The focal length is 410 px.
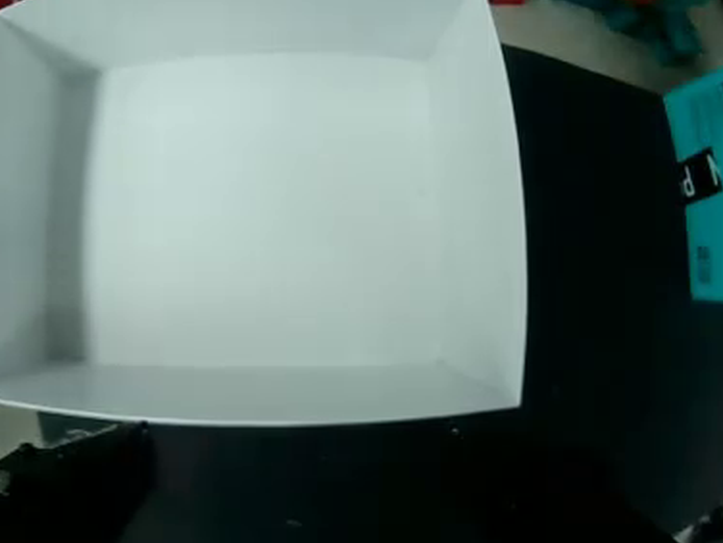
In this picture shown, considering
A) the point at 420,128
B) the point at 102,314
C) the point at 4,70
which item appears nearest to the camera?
the point at 4,70

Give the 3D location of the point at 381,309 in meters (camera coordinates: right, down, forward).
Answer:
(0.018, 0.032, 0.351)

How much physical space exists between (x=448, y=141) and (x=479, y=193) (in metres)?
0.073

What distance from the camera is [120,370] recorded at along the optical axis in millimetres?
291

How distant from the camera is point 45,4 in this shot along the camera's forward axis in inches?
7.48

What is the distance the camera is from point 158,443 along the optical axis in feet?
1.037

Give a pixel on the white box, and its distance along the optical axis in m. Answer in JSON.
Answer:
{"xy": [227, 201], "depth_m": 0.331}

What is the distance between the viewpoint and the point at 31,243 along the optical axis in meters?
0.274

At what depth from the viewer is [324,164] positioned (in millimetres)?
346

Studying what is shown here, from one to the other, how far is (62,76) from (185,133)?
159mm

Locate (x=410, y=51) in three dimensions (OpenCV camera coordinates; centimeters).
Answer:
(5.3, -20.8, 34.6)

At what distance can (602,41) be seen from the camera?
4.320 ft

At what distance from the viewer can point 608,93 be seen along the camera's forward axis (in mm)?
412

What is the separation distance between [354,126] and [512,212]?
179 mm

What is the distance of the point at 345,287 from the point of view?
0.346 meters

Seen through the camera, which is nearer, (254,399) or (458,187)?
(254,399)

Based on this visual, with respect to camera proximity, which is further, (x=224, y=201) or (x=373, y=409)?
(x=224, y=201)

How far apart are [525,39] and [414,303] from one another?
4.536ft
